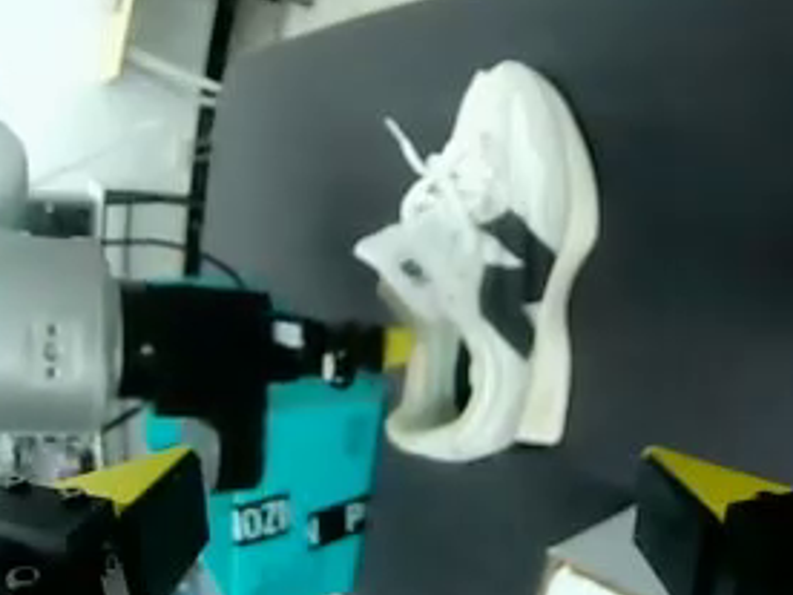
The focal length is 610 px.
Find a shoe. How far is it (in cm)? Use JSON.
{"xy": [495, 228], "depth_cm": 39.7}
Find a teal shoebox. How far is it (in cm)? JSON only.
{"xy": [285, 544], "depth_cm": 56.8}
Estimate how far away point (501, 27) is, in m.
0.501
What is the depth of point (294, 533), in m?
0.571
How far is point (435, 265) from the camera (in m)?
0.375
